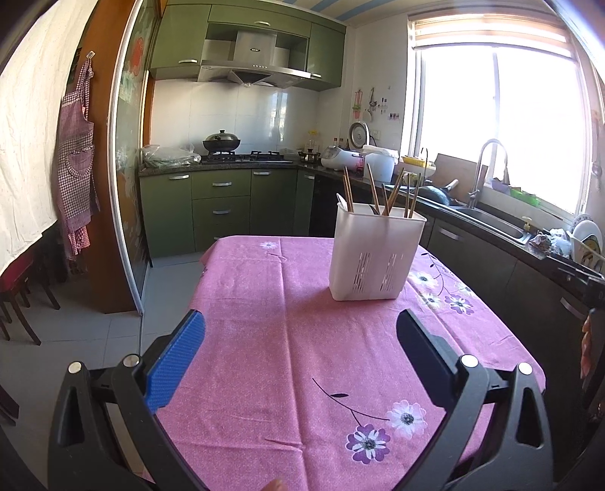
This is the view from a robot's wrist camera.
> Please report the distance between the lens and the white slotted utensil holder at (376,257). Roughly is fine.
About 36 cm.
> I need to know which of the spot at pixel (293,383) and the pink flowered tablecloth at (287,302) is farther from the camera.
The pink flowered tablecloth at (287,302).
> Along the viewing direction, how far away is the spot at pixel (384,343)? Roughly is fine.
About 30 cm.
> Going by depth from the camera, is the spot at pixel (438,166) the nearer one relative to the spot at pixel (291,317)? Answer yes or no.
No.
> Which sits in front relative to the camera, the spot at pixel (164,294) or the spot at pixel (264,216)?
The spot at pixel (164,294).
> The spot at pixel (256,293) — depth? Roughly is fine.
About 39 cm.
